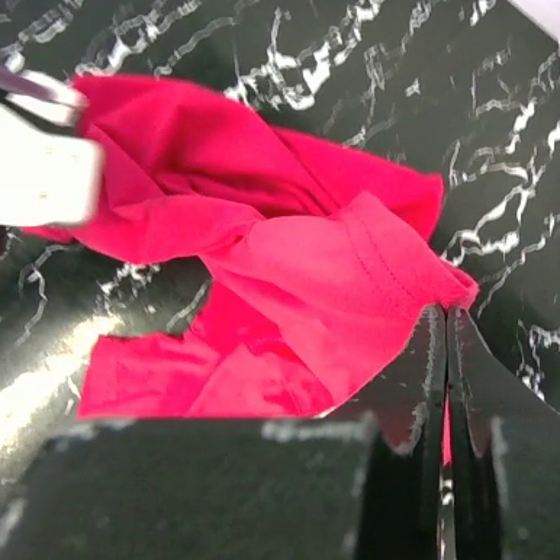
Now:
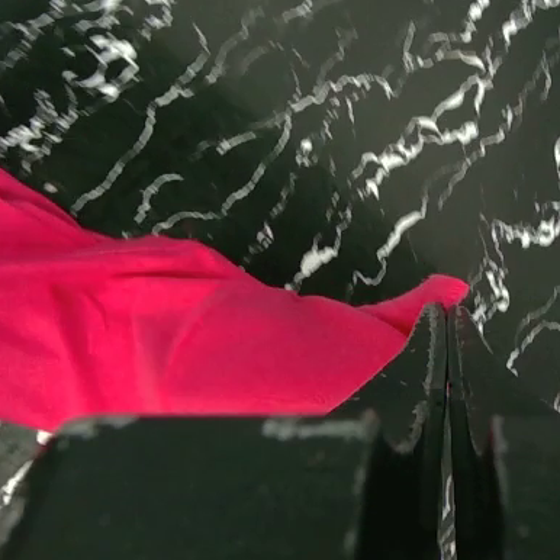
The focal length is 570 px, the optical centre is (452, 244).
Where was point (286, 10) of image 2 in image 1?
[344, 141]
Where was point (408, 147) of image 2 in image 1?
[450, 259]
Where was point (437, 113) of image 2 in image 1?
[479, 226]
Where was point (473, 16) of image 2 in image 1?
[518, 127]
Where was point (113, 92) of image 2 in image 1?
hidden
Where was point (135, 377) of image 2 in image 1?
hidden
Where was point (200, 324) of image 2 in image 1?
hidden
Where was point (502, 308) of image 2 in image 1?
hidden
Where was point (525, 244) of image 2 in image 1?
out of view
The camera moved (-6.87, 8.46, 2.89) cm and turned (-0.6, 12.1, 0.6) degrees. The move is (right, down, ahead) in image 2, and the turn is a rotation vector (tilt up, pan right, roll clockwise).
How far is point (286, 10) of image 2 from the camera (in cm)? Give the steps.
In image 1: (344, 141)
Lens distortion: small
Corrected for the turn = (344, 141) rotated by (0.6, -12.1, -0.6) degrees = (210, 130)
Shift in y = 130 - 10 = 120 px
Pixels from centre = 130 - 244 = -114 px
Depth = (focal length · move down - pixels from centre · move ahead) / shift = (570 · 8.46 - (-114) · 2.89) / 120 = (4822.2 - (-329.46)) / 120 = 5151.66 / 120 = 42.9 cm
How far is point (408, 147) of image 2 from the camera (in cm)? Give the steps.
In image 1: (450, 259)
Lens distortion: small
Corrected for the turn = (450, 259) rotated by (0.6, -12.1, -0.6) degrees = (328, 254)
Shift in y = 254 - 147 = 107 px
Pixels from centre = 254 - 244 = 10 px
Depth = (focal length · move down - pixels from centre · move ahead) / shift = (570 · 8.46 - 10 · 2.89) / 107 = (4822.2 - 28.9) / 107 = 4793.3 / 107 = 44.8 cm
